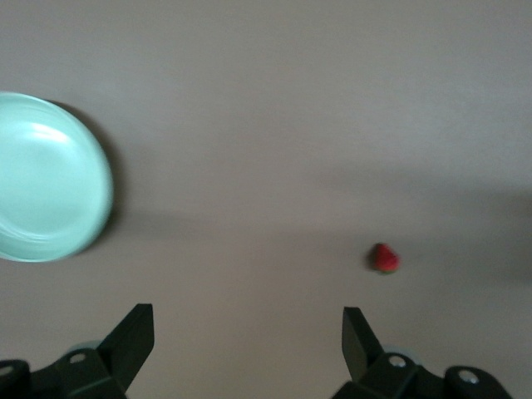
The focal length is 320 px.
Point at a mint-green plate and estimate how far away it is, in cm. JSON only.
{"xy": [56, 182], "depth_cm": 39.0}
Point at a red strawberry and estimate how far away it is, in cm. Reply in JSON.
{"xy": [386, 259], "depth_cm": 40.8}
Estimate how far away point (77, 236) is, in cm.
39.7
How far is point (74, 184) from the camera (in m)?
0.39
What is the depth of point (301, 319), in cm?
44.3
